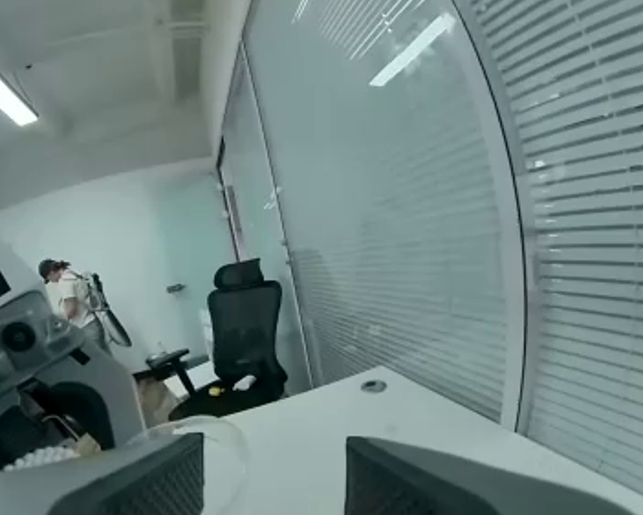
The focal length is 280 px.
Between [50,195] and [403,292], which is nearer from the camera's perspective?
[403,292]

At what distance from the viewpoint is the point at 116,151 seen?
275.1 centimetres

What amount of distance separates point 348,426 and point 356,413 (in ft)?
0.160

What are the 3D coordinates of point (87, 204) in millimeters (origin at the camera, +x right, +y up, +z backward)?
(-2695, 714, -2574)

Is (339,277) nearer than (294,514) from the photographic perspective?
No

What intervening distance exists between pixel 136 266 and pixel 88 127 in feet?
6.351

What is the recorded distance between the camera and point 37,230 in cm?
230.6

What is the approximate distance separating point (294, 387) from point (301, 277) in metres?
0.871

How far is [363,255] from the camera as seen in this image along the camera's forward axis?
79.5 cm

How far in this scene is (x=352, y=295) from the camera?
0.887m

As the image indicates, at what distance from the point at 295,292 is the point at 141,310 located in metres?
2.340

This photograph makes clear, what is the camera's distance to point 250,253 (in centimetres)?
218.5

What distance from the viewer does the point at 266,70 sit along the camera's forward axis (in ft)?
3.756

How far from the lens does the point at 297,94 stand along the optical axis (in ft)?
3.086

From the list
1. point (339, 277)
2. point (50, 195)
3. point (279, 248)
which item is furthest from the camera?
point (50, 195)

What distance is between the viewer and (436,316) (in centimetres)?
57.3

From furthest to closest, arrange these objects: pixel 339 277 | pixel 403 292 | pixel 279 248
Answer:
pixel 279 248
pixel 339 277
pixel 403 292

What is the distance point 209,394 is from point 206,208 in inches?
92.40

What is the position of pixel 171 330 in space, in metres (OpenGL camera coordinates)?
(-1.695, -0.810, -2.771)

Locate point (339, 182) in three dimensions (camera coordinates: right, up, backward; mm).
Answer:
(56, 224, -830)

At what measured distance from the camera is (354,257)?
83.9 cm

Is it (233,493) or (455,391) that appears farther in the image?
(455,391)

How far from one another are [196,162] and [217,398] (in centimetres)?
281.3
